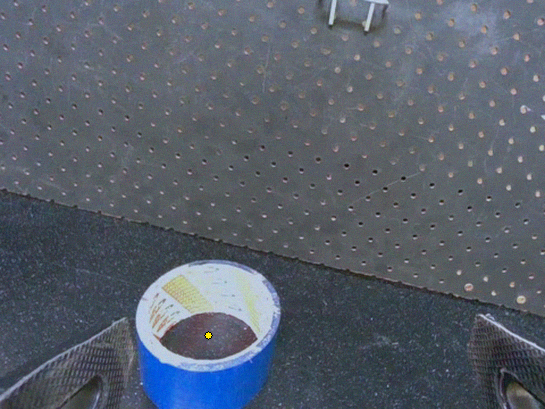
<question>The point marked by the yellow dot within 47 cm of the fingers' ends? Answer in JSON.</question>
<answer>{"result": true}</answer>
